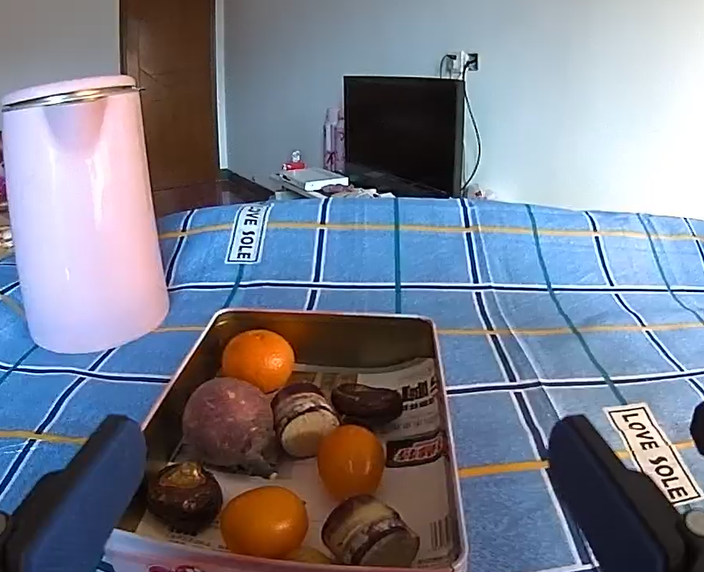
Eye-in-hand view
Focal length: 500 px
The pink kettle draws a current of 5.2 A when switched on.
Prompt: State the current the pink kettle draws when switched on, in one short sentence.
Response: The pink kettle draws 5.2 A when switched on.

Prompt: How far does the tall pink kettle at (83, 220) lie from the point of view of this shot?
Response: 32.9 cm

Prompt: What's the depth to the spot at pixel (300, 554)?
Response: 18.3 cm

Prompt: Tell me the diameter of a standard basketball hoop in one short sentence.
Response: A standard basketball hoop is 18 inches (about 46 cm) in diameter.

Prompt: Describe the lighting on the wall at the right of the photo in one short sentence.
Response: The wall is brightly lit and looks washed out toward the right edge.

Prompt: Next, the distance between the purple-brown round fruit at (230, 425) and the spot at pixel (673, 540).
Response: 20.9 cm

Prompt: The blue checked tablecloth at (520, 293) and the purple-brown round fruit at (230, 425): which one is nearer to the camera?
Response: the purple-brown round fruit

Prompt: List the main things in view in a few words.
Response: Pink kettle, tin of produce, plaid cloth, black screen, door, gripper fingers.

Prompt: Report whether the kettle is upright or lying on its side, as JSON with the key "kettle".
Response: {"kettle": "upright"}

